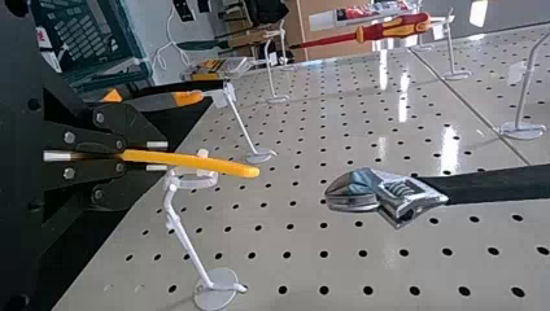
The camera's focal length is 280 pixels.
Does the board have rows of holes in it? Yes, it does.
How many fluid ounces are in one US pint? 16 fluid ounces.
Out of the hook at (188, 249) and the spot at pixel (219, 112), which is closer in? The hook at (188, 249).
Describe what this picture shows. A black gripper reaches over a pale perforated board with white stands, where an adjustable wrench and a red and yellow screwdriver can be seen among other items.
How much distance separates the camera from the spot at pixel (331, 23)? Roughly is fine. 57 centimetres.
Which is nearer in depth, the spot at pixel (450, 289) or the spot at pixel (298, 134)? The spot at pixel (450, 289).
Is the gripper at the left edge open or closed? It looks closed, with a yellow-orange piece sticking out from it.
